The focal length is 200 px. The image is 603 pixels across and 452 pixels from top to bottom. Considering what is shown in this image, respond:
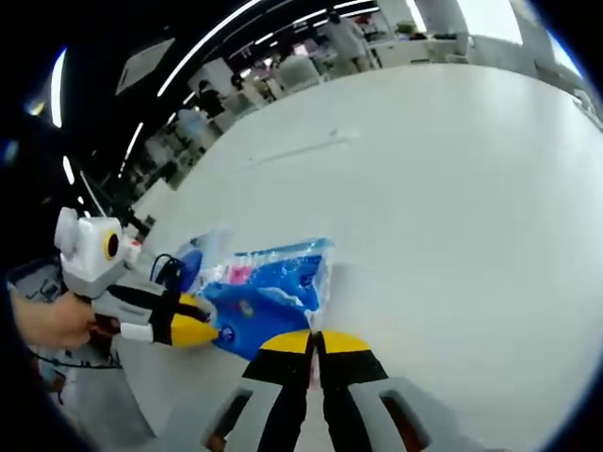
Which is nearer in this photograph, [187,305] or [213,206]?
[187,305]

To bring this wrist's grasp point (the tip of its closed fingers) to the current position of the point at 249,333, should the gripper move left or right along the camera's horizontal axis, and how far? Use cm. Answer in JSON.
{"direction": "left", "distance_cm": 6.6}

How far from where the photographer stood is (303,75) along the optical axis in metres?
1.802

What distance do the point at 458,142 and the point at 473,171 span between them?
2.44 inches

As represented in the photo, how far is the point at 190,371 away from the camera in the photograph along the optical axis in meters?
0.166

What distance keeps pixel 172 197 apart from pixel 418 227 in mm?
839

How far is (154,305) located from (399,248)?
0.239m

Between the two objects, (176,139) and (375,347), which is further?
(176,139)

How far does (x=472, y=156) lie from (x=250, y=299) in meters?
0.286

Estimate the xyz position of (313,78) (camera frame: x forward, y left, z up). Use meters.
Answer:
(1.822, -0.030, 1.849)

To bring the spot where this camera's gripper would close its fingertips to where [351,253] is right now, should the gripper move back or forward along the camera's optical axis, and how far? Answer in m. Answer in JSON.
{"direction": "forward", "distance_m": 0.046}

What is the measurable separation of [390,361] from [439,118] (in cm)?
33.7

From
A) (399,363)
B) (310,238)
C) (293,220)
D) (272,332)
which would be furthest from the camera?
(293,220)

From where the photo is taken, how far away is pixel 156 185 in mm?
1494

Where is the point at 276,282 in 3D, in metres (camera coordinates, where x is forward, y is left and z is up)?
(0.152, 0.027, -0.037)

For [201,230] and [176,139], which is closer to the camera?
[201,230]

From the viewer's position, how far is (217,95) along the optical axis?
233.5 centimetres

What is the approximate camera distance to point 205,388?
0.479 ft

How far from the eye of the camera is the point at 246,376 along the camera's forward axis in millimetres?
61

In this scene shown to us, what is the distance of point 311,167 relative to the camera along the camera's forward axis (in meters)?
0.286

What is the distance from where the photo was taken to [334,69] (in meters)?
2.021

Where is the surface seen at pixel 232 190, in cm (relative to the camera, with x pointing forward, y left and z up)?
(36.9, 15.6, 8.8)

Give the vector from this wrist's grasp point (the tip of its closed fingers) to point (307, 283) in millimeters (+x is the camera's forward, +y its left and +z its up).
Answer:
(7, 13, 22)

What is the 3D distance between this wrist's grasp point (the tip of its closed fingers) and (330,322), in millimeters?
23

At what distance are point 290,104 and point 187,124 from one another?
3.240 meters

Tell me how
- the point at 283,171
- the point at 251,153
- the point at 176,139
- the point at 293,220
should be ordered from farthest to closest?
the point at 176,139 > the point at 251,153 > the point at 283,171 > the point at 293,220

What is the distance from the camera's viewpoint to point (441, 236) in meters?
0.142
